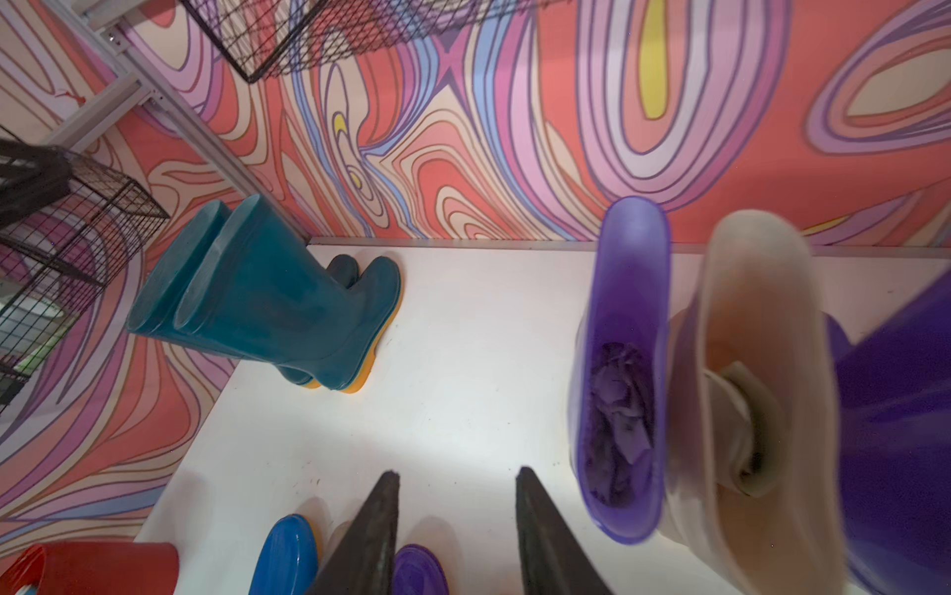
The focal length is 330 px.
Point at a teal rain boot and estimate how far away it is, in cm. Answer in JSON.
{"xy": [265, 304], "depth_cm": 39.6}
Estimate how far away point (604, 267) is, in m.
0.198
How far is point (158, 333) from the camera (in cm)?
35.7
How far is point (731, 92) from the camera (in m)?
0.345
